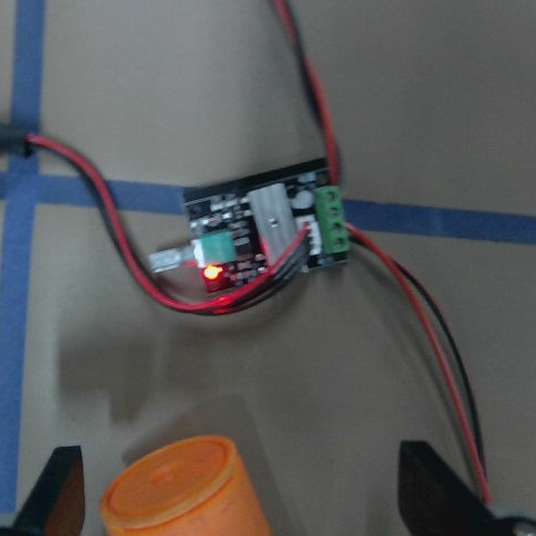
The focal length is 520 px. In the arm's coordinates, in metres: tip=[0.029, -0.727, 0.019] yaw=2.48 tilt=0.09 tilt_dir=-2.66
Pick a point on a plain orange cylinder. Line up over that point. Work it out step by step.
Plain orange cylinder: pixel (189, 488)
Spot straight below the gripper: (236, 455)
Error right in the image ~ -0.015 m
Error up in the image ~ -0.005 m
Image right, in the arm's axes = (cos(yaw), sin(yaw)) = (cos(2.48), sin(2.48)) = (-0.789, 0.614)
Image up, in the arm's axes = (-sin(yaw), cos(yaw)) = (-0.614, -0.789)
Move = error right * image right + error up * image up = -0.015 * (-0.789, 0.614) + (-0.005) * (-0.614, -0.789) = (0.015, -0.005) m
New position = tip + move = (0.029, -0.727) + (0.015, -0.005) = (0.044, -0.732) m
Length of the move = sqrt(0.015**2 + (-0.005)**2) = 0.016 m
Lined up before moving (within 0.02 m)? 0.016 < 0.02, so yes
